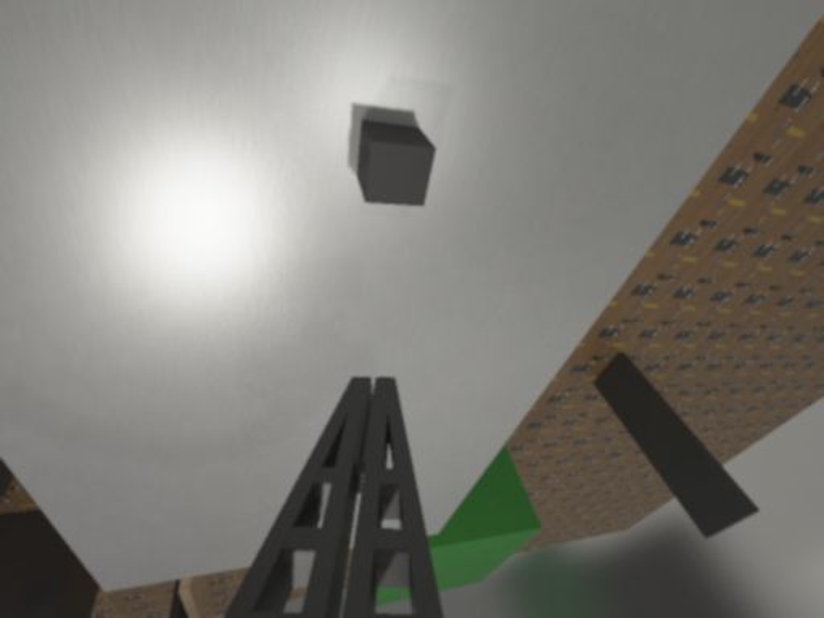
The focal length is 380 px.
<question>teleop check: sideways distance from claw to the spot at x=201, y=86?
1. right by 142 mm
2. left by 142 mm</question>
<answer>2</answer>
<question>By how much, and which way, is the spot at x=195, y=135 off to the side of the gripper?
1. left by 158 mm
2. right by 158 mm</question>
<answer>1</answer>
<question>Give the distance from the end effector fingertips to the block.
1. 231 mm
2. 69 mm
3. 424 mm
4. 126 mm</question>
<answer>1</answer>
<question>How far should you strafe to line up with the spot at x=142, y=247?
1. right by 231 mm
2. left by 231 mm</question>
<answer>2</answer>
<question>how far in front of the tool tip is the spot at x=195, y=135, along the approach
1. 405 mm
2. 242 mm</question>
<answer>2</answer>
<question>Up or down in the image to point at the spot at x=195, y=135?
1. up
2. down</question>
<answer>1</answer>
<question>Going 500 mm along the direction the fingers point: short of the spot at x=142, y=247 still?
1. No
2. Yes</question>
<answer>1</answer>
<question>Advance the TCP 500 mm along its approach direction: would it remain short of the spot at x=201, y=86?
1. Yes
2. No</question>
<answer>2</answer>
